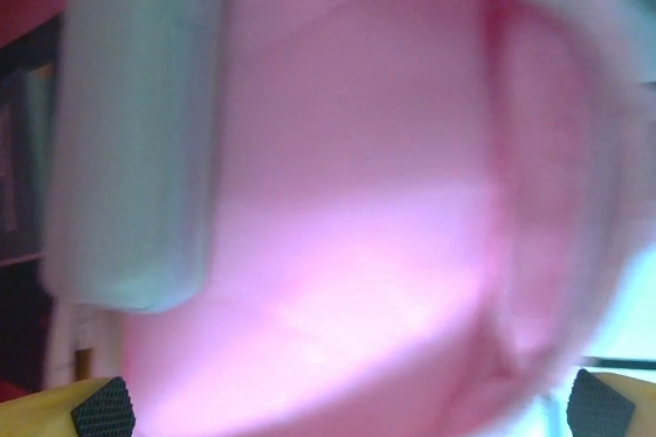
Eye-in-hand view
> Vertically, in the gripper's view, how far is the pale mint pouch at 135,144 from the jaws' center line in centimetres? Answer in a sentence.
In the tool frame, the up-or-down offset from the tool line to the pale mint pouch at 135,144 is 2 cm up.
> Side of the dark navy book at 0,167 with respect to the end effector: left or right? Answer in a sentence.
In the photo, the dark navy book at 0,167 is found to the left of the gripper.
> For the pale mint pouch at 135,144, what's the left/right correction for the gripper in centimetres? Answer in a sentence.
Compared with the fingertips, the pale mint pouch at 135,144 sits off to the side by 8 cm left.
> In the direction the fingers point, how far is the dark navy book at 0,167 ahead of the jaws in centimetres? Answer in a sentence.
The approach depth from the fingertips to the dark navy book at 0,167 is about 15 cm.
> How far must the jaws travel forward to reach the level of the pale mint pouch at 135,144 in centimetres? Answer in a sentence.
Only counting the approach direction, the pale mint pouch at 135,144 is forward of the fingertip plane by 11 cm.
